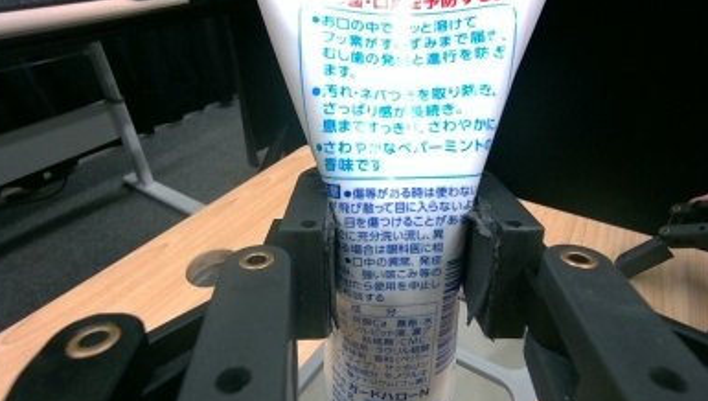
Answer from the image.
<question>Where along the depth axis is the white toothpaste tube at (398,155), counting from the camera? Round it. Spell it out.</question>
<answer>eight centimetres</answer>
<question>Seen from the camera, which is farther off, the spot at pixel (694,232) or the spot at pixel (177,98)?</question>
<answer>the spot at pixel (177,98)</answer>
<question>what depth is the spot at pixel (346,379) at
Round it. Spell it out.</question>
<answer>eleven centimetres</answer>
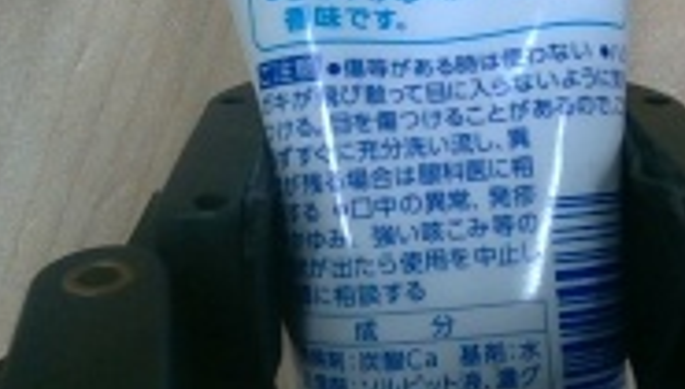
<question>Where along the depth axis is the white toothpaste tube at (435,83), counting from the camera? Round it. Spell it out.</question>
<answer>eight centimetres</answer>
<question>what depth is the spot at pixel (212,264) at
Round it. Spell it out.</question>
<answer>eight centimetres</answer>
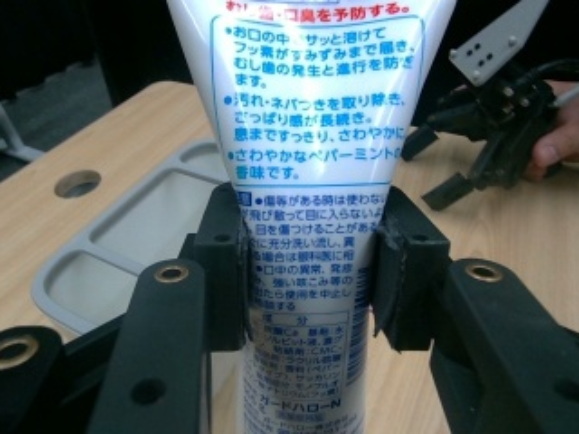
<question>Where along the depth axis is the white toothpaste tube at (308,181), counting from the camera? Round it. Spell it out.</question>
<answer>eight centimetres</answer>
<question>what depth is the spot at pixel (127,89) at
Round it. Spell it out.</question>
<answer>one hundred fifty-one centimetres</answer>
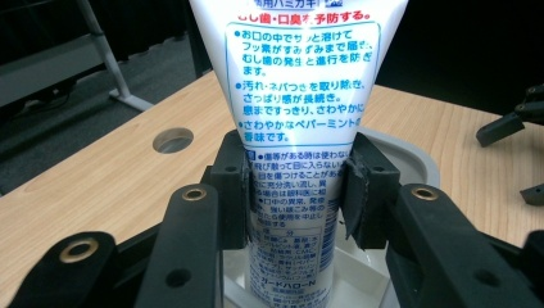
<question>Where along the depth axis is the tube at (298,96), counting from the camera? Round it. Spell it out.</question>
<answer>eight centimetres</answer>
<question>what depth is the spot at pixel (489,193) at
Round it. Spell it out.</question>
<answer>twenty-six centimetres</answer>
